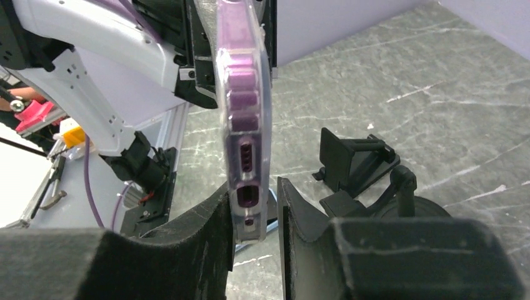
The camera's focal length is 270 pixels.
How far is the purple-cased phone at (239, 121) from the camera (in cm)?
6.1
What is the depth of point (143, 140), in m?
0.562
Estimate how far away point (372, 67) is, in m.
0.589
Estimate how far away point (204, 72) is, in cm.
20.5
